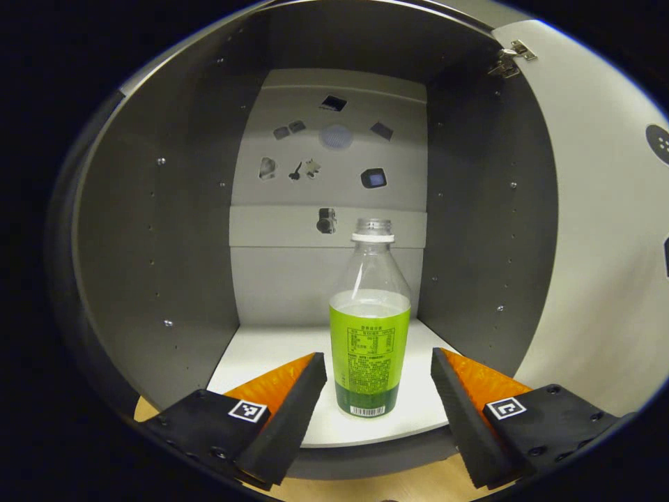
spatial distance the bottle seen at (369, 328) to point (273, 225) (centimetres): 27
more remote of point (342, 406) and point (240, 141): point (240, 141)
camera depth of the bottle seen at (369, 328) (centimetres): 13
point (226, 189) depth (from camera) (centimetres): 32
